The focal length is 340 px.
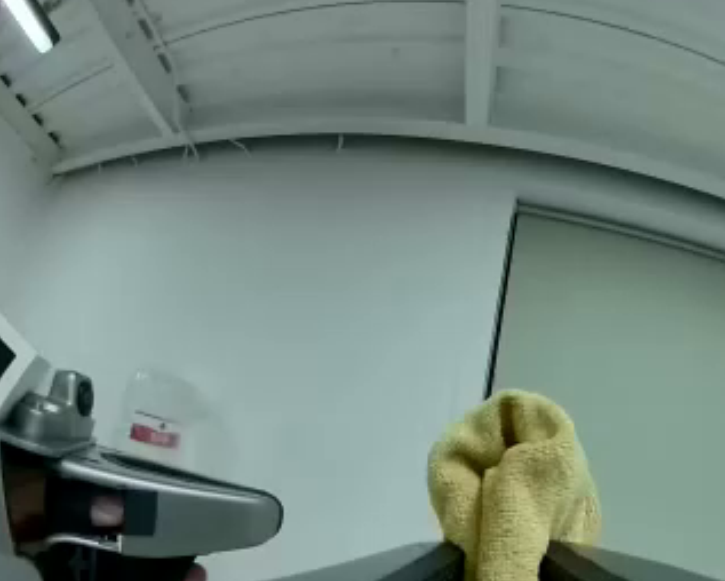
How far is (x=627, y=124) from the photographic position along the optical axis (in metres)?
1.365

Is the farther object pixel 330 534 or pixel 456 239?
pixel 456 239

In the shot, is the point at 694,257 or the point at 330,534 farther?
the point at 694,257

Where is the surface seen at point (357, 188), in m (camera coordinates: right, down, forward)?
(-0.035, -0.502, 1.819)

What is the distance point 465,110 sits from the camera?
1602mm

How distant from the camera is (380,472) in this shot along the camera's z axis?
1103mm

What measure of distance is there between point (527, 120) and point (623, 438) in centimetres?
157.7

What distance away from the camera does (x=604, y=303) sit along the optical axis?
1333 mm

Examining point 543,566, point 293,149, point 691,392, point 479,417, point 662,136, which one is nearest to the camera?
point 543,566

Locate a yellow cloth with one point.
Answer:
[508,488]

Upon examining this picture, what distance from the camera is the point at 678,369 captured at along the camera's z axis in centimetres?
107.2

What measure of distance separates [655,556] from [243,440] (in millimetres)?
1702

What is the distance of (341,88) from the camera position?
186.8cm

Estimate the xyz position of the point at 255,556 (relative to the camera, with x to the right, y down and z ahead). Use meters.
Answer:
(-0.469, 0.909, 1.089)

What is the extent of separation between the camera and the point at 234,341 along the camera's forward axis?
1553 mm

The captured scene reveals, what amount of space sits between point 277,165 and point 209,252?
1.987 feet

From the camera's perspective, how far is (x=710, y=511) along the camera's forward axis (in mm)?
718

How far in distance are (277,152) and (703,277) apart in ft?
8.154
